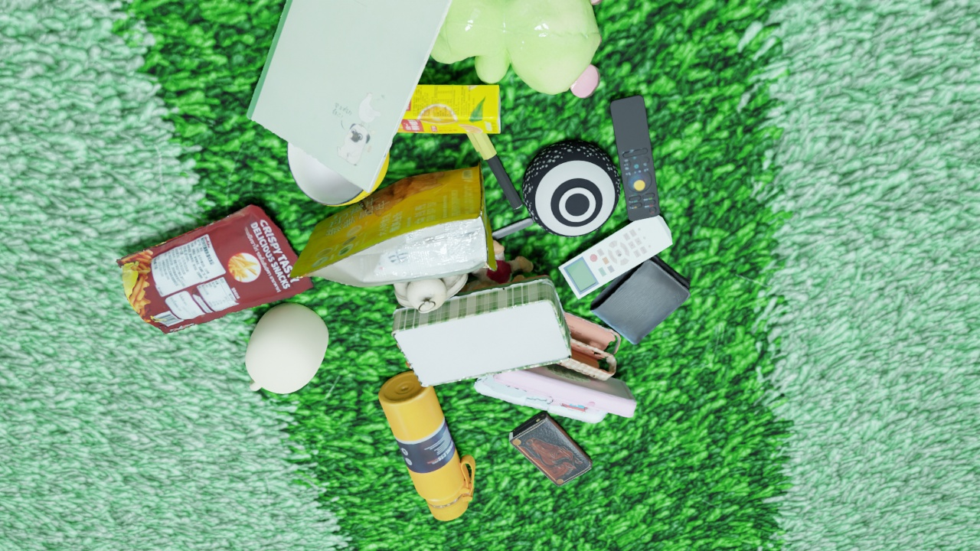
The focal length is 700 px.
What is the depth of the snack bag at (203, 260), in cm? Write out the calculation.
Edge pixels: (133, 309), (290, 244)
Physical span ~ 21.5 cm
Span in pixels = sqrt((290 - 133)**2 + (309 - 244)**2) = 170 px
Distance from the camera = focal length * physical span / span in pixels = 700 * 21.5 / 170 = 88.5 cm
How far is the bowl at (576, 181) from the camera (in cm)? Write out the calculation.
Edge pixels: (522, 187), (620, 187)
Physical span ~ 11.8 cm
Span in pixels = 620 - 522 = 98 px
Distance from the camera = focal length * physical span / span in pixels = 700 * 11.8 / 98 = 84.3 cm
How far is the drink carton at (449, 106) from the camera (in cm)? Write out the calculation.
Edge pixels: (406, 109), (499, 109)
Physical span ~ 10.5 cm
Span in pixels = 499 - 406 = 93 px
Distance from the camera = focal length * physical span / span in pixels = 700 * 10.5 / 93 = 79.0 cm
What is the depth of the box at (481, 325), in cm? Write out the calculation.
Edge pixels: (398, 348), (564, 316)
Physical span ~ 20.7 cm
Span in pixels = sqrt((564 - 398)**2 + (348 - 316)**2) = 169 px
Distance from the camera = focal length * physical span / span in pixels = 700 * 20.7 / 169 = 85.7 cm
